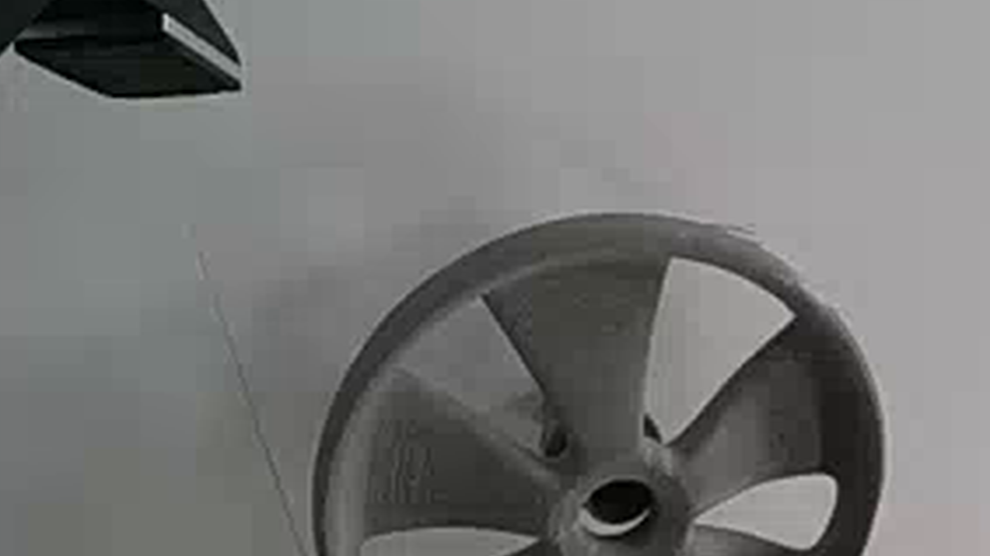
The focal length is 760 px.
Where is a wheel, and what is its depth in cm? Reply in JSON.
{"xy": [585, 347], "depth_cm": 34.4}
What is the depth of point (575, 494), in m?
0.364
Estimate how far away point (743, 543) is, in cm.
43.2
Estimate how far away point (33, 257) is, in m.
0.402
